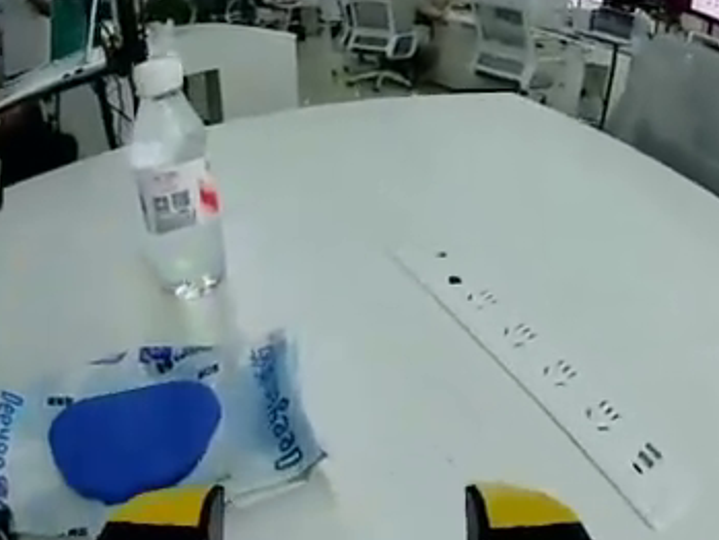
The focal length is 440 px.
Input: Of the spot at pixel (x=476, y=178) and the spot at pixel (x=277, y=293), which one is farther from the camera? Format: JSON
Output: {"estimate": "spot at pixel (x=476, y=178)"}
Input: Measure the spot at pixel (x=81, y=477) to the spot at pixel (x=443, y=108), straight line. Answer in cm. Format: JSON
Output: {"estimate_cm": 80.8}
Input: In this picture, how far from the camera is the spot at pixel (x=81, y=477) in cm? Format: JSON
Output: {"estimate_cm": 19.4}
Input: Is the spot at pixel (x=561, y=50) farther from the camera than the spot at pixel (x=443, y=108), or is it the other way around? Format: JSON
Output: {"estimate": "spot at pixel (x=561, y=50)"}
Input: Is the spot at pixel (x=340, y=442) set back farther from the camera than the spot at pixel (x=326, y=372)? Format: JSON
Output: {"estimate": false}
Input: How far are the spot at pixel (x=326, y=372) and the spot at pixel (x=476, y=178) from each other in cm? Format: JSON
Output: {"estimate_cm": 35.8}
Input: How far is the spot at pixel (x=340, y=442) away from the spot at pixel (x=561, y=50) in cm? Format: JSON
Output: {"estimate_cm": 336.7}
